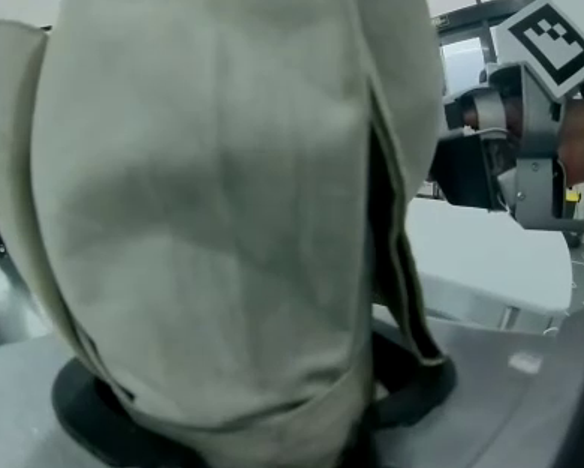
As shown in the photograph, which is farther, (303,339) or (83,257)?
(303,339)

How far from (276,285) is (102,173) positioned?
0.056 metres

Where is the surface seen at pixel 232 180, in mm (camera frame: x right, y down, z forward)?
(-14, -13, 52)

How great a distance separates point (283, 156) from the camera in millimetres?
53

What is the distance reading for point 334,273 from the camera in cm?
7.0

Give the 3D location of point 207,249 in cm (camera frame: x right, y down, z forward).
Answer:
(-2.2, 0.5, 5.7)

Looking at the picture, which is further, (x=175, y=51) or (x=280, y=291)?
(x=280, y=291)

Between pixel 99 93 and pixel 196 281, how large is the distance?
5.6 centimetres

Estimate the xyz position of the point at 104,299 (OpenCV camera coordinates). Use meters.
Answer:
(-0.055, 0.022, 0.054)

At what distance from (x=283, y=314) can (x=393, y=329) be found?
0.055 m

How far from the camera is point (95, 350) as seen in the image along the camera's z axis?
5.7 cm

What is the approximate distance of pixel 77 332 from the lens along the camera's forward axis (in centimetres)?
5.5

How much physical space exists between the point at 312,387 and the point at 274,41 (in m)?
0.107

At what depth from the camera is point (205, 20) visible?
0.123 ft

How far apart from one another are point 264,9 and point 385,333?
11.6cm

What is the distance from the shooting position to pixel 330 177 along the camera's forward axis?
58 millimetres

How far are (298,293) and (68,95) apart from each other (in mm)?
87

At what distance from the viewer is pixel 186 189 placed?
0.051 m

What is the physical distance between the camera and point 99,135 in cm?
4.0

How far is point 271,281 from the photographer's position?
2.52 inches
